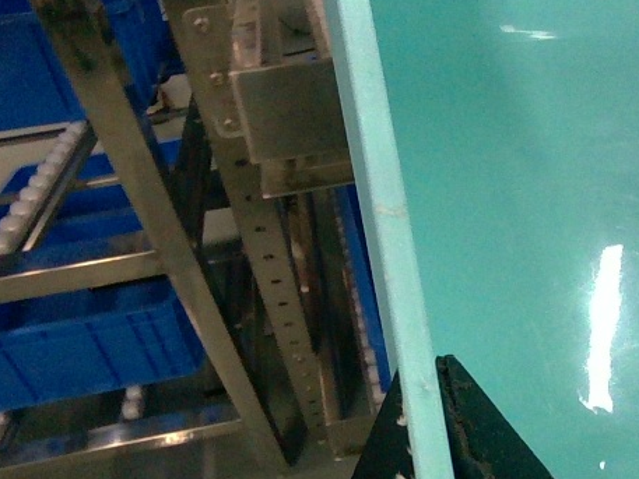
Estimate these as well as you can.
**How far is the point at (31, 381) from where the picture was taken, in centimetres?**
91.2

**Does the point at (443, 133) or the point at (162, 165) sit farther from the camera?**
point at (162, 165)

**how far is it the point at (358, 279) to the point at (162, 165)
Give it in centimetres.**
44.4

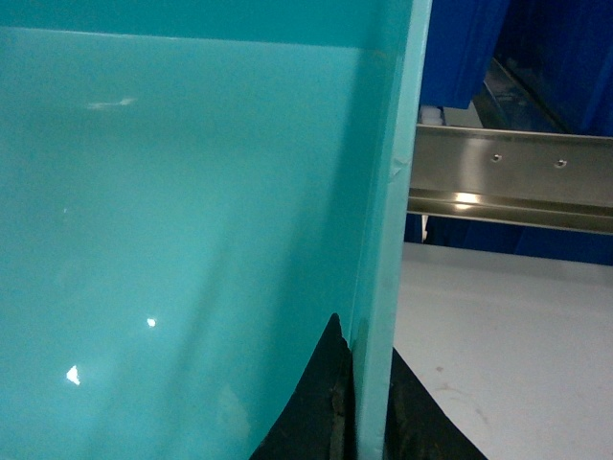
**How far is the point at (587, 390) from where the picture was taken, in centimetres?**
37.5

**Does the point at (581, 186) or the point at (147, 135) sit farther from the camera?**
point at (581, 186)

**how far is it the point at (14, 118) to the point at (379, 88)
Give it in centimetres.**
19.3

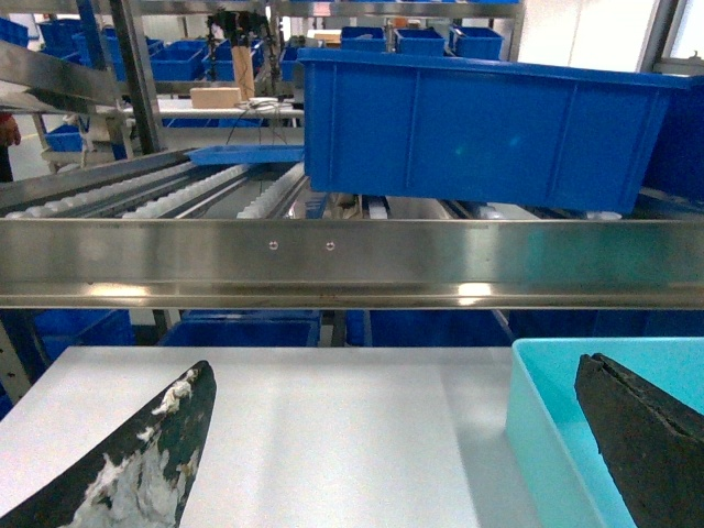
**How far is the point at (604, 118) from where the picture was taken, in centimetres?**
55.1

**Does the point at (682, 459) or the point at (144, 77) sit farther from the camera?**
point at (144, 77)

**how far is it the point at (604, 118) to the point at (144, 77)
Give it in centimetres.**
100.7

